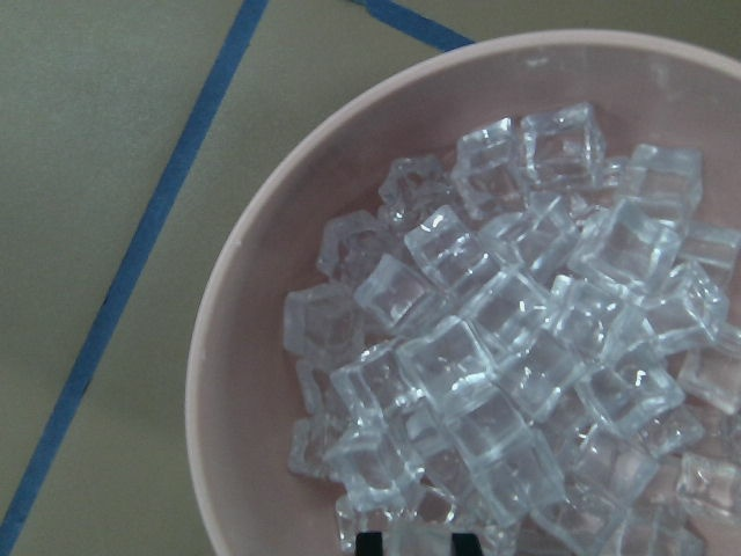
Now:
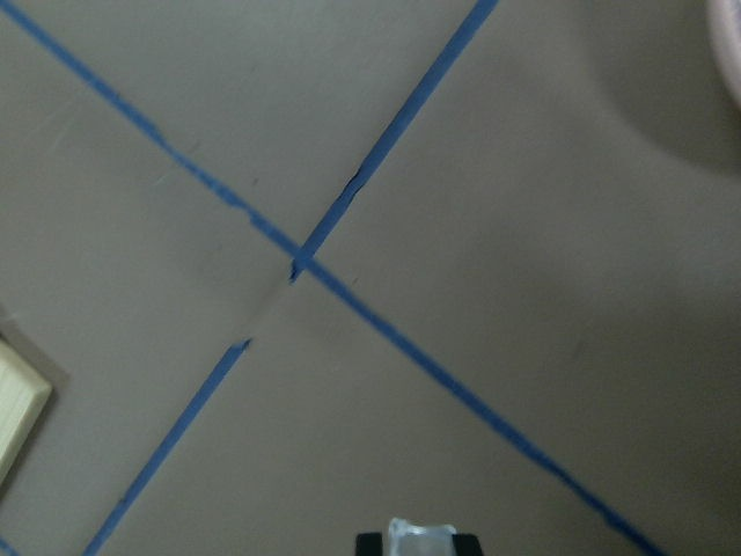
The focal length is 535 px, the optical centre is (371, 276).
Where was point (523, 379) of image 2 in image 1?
out of view
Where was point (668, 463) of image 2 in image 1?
out of view
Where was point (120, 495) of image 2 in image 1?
out of view
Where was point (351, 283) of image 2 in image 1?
out of view
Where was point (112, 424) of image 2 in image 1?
out of view
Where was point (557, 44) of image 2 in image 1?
[166, 427]
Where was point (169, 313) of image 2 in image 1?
out of view
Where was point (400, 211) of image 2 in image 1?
out of view
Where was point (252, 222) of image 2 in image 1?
out of view
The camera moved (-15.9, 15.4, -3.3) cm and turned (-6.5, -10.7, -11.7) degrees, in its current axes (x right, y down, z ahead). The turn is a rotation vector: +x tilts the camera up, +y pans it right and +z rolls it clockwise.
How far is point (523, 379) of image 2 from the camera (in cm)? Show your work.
In image 1: out of view, so can't triangulate
Depth by eye ≈ 33.0 cm
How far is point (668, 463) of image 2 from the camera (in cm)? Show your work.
In image 1: out of view, so can't triangulate
Depth by eye ≈ 31.4 cm
